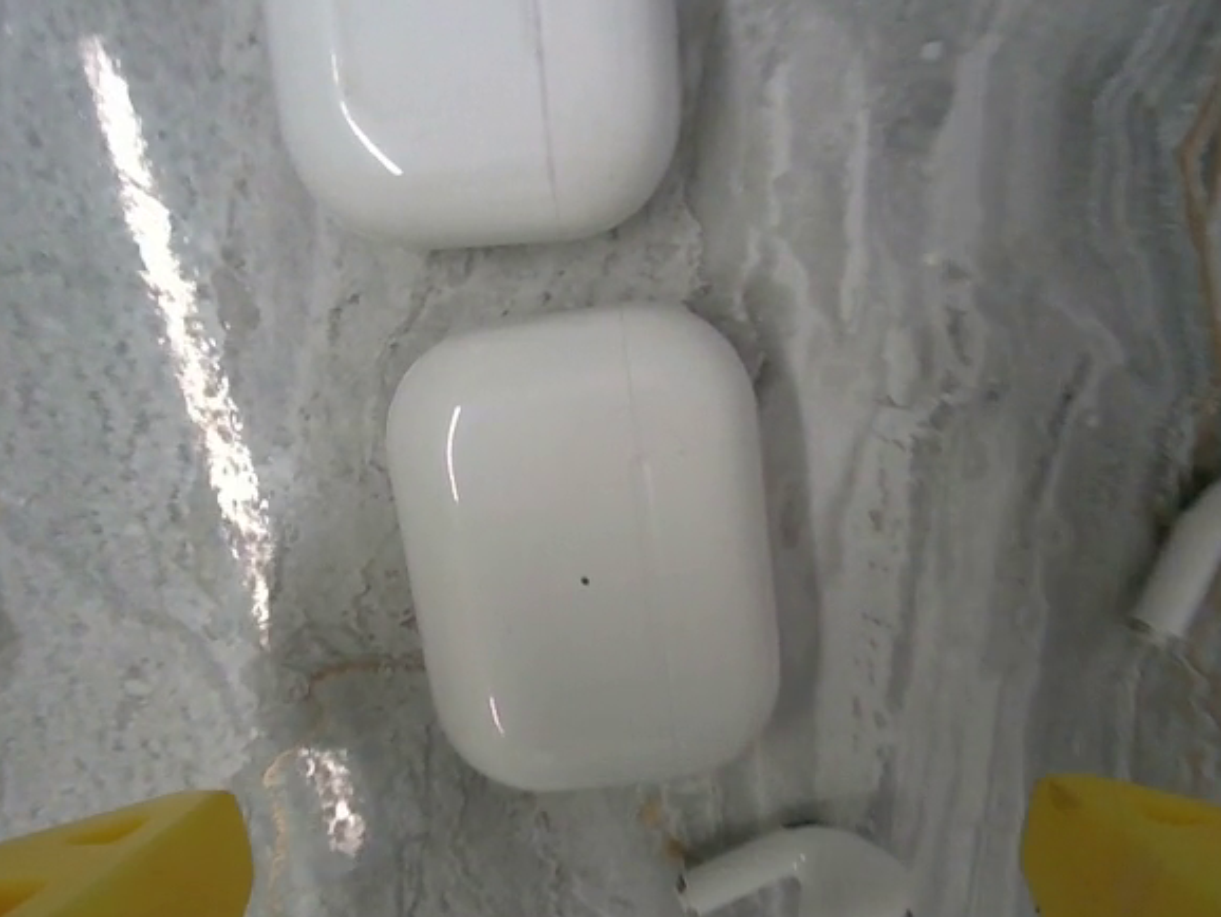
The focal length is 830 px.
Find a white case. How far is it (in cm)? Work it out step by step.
Position in the image: (581, 539)
Edge pixels: (560, 314), (609, 785)
Apparent span = √((609 - 560)² + (785 - 314)²) = 474 px
Actual span ≈ 5.7 cm
Depth = focal length · actual span / apparent span = 830 · 5.7 / 474 = 10.0 cm
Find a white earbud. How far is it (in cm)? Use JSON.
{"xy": [810, 886], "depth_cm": 11.8}
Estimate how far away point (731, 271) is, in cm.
10.8
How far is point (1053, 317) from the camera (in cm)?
11.0
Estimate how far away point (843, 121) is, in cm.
10.4
